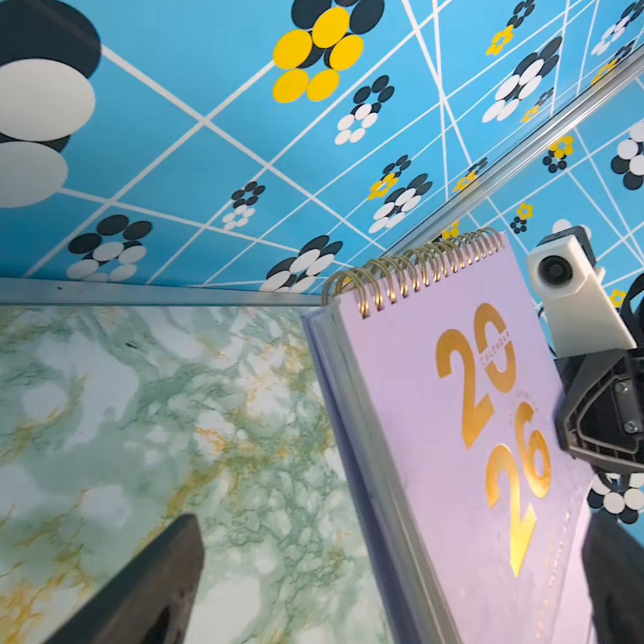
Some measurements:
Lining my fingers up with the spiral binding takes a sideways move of 4 millimeters right.
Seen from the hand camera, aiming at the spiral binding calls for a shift up.
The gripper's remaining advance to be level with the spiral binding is 67 millimeters.
